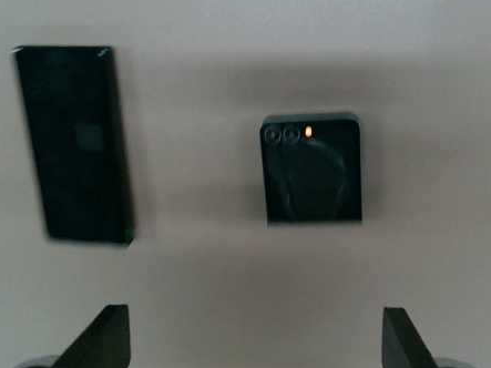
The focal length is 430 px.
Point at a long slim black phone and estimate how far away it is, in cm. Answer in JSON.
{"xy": [75, 143], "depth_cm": 32.3}
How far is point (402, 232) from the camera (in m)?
0.336
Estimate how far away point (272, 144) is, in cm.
30.5
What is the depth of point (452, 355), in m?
0.373
